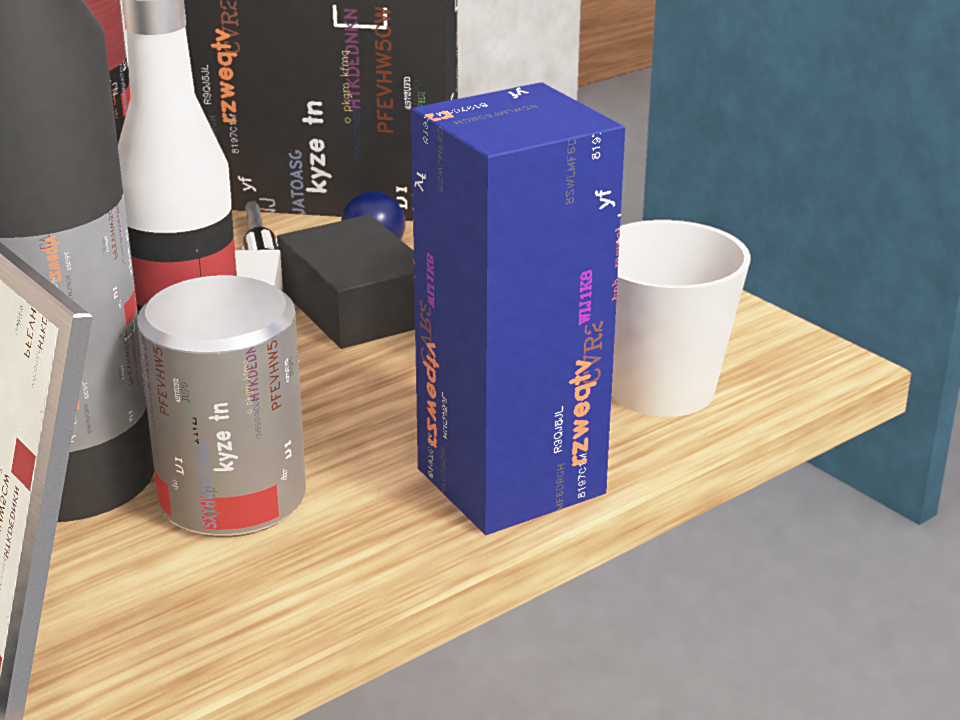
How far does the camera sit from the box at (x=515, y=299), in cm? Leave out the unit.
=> 71.3
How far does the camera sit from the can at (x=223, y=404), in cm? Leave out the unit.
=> 72.6
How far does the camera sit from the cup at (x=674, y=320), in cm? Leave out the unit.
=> 82.7
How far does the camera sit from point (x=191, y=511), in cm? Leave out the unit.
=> 75.8
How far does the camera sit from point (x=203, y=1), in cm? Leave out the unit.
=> 103.5
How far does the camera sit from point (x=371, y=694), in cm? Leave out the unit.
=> 191.1
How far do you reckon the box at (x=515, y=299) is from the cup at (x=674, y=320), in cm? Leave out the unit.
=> 14.3
